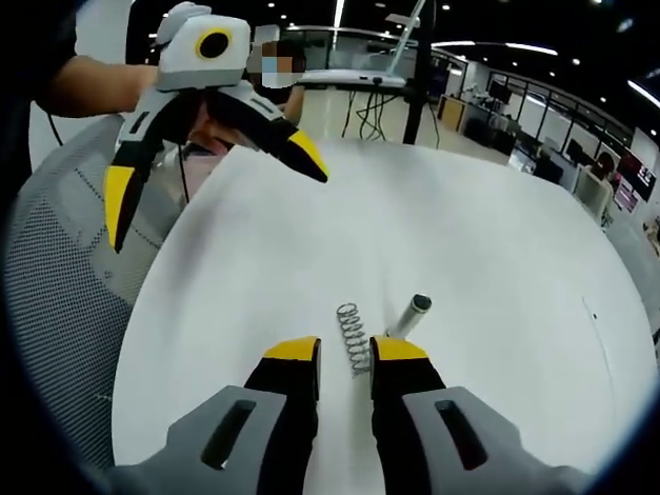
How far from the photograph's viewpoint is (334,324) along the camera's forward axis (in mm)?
160

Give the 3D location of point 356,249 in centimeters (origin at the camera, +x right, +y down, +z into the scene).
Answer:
(2.6, 0.2, 21.8)

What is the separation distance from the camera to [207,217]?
0.785 feet

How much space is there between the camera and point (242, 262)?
0.196 m

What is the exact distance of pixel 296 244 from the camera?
21.7cm

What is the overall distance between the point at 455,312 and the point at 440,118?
5.524 meters

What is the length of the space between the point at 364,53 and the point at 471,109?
2.716m

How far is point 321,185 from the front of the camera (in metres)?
0.299

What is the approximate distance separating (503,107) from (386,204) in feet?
18.749

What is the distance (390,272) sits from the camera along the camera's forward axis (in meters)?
0.199

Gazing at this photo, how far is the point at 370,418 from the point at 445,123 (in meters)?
5.518

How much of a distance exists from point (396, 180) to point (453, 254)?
0.525 ft

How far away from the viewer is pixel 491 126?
331.6 cm

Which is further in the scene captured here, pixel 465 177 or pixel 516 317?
pixel 465 177

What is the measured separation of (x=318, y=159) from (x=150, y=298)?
200 mm

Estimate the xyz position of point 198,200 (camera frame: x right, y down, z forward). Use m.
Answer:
(-0.181, -0.063, 0.264)

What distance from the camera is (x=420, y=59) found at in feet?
1.181

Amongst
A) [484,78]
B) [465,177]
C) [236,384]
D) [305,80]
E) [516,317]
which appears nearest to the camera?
[236,384]

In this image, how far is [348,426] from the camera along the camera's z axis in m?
0.107

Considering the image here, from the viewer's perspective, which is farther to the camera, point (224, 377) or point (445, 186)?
point (445, 186)

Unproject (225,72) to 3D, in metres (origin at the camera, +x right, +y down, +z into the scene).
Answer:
(-0.085, -0.139, 0.122)

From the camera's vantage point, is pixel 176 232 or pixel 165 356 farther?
pixel 176 232

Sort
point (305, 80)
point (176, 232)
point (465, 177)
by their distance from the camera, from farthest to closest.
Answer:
point (465, 177), point (305, 80), point (176, 232)
